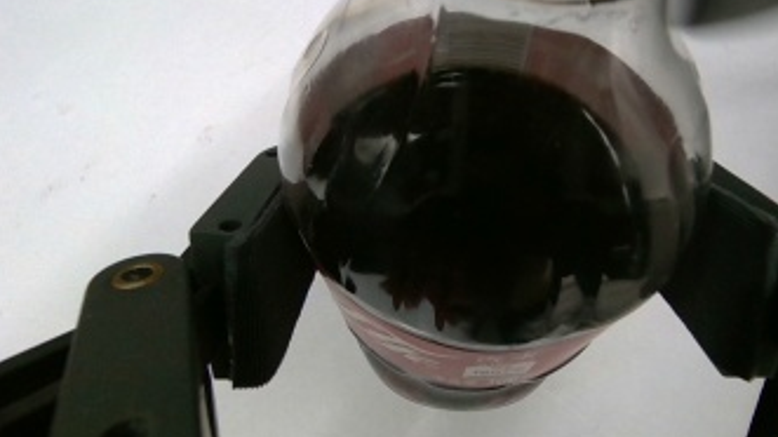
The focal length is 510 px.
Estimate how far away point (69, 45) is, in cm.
29.4
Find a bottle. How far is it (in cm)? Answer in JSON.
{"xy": [497, 137], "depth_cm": 6.4}
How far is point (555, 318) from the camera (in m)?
0.073
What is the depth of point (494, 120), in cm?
6.4
